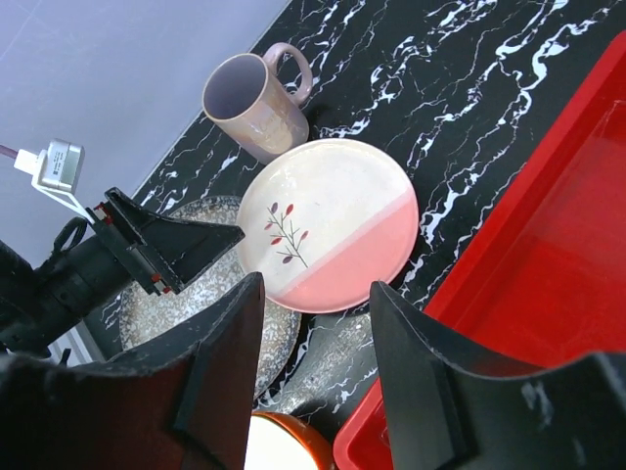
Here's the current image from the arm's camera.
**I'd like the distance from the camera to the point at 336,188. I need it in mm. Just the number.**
445

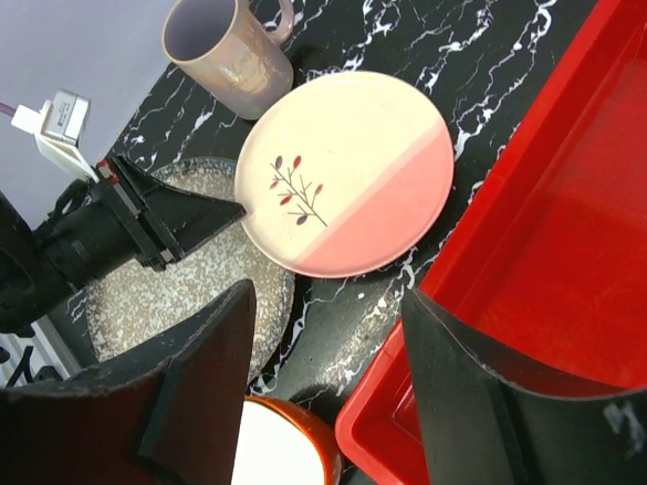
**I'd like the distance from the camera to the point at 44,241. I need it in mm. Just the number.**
307

